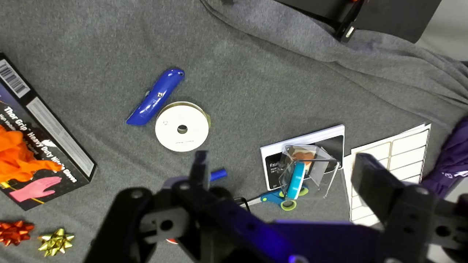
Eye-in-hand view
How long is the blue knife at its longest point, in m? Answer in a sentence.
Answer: The overall length of the blue knife works out to 0.136 m.
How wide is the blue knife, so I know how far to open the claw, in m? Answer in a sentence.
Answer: From the image, the width of the blue knife is estimated at 0.032 m.
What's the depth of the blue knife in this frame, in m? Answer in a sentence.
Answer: In this image, the depth of the blue knife is roughly 0.485 m.
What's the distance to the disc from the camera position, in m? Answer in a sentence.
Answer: The camera sees the disc at a depth of 0.520 m.
